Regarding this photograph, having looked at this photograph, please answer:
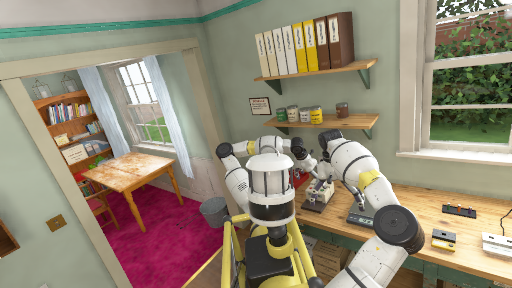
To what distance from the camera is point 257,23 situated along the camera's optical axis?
6.638 feet

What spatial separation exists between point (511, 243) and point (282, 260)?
3.832 feet

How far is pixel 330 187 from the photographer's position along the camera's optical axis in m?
1.822

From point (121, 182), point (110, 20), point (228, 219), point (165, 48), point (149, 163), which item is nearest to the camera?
point (228, 219)

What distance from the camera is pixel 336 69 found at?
5.047ft

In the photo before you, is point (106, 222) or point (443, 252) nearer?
point (443, 252)

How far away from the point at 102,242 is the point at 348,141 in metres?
1.849

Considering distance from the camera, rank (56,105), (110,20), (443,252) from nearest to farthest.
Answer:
(443,252), (110,20), (56,105)

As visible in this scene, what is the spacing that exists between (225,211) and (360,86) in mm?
2206

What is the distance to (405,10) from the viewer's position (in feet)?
4.624

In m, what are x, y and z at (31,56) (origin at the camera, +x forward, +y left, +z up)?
(1.441, 1.317, 0.513)

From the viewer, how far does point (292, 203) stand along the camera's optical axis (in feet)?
2.842

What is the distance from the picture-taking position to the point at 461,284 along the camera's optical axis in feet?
4.120

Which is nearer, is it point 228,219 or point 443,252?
point 228,219

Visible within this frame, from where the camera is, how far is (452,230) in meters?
1.380

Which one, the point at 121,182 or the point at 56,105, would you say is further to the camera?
the point at 56,105

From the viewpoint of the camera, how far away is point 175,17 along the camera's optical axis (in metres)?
2.147

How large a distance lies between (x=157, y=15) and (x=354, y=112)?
1761 mm

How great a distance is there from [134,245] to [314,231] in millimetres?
2558

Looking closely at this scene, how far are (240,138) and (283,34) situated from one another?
1.309 metres

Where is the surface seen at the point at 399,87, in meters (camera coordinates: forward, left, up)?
(1.587, -0.927, 0.365)

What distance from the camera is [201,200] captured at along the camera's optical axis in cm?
380.1

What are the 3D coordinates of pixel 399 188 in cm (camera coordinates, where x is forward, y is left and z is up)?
(181.1, -105.8, -32.8)
